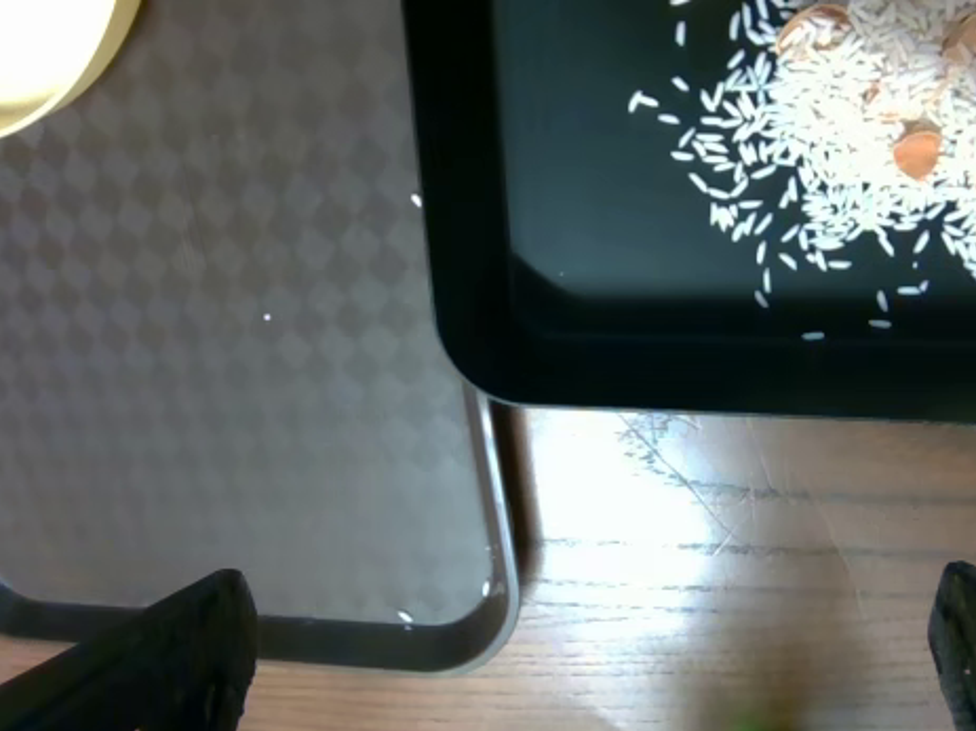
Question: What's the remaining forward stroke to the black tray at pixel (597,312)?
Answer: It's 0.140 m.

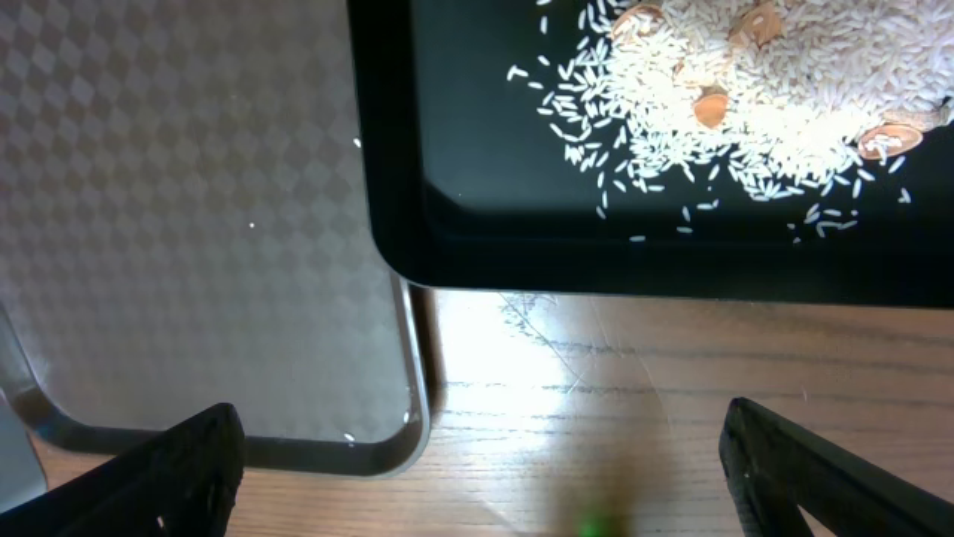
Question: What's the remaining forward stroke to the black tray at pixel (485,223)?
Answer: It's 0.140 m.

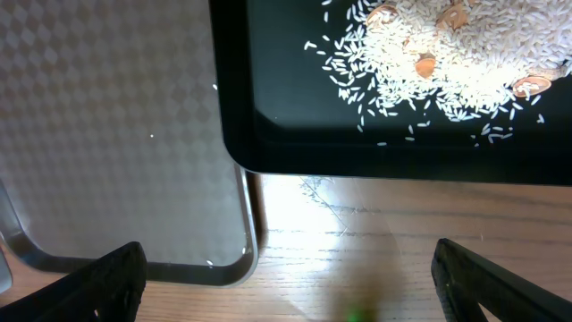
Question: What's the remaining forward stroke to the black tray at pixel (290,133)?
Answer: It's 0.142 m.

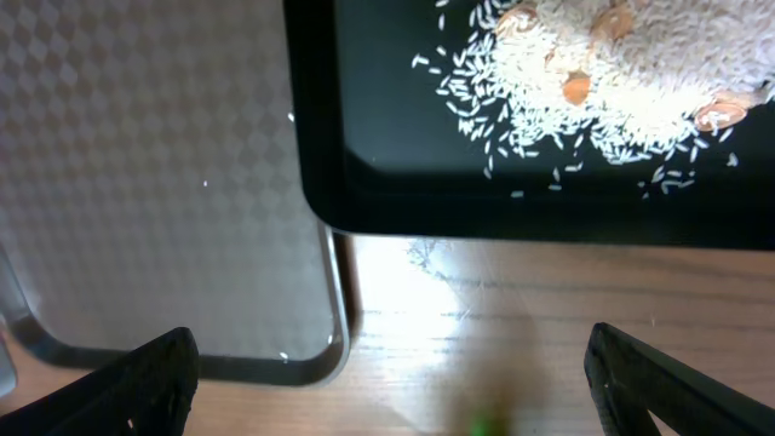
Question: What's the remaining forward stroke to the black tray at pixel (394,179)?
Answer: It's 0.142 m.

